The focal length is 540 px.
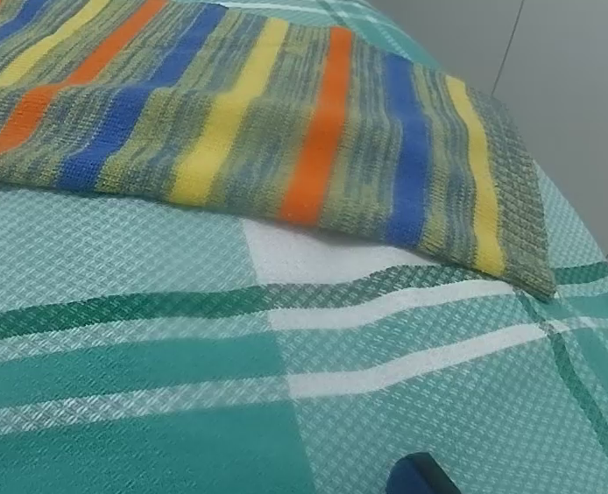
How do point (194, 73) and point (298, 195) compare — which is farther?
point (194, 73)

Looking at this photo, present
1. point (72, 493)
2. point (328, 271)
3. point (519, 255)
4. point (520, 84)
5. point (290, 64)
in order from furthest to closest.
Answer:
point (520, 84) → point (290, 64) → point (519, 255) → point (328, 271) → point (72, 493)

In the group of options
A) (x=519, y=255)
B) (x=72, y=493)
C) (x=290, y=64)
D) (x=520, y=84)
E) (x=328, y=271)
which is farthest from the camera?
(x=520, y=84)

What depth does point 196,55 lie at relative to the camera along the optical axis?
186mm

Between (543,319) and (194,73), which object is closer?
(543,319)

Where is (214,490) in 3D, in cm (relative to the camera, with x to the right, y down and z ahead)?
(-1.5, 4.5, 9.3)

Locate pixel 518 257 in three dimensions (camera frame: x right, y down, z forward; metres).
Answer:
(0.065, 0.002, 0.155)

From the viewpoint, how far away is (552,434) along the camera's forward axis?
0.120 m

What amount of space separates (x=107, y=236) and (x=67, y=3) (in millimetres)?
148

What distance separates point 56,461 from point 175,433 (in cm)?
2.4

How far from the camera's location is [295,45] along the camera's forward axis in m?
0.203

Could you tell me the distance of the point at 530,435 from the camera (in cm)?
11.9

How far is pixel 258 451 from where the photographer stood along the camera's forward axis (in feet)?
0.326

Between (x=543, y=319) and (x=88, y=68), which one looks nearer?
(x=543, y=319)

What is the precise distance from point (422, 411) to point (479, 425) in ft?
0.051

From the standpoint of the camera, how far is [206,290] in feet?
0.393

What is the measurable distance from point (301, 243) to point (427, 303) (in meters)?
0.035

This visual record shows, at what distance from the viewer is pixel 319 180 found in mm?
151

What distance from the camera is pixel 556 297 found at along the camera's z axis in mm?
154

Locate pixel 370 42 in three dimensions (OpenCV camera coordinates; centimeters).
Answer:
(3.4, -9.1, 23.2)

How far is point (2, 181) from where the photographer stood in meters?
0.131

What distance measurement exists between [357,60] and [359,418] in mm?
145

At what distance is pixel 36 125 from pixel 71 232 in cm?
4.6
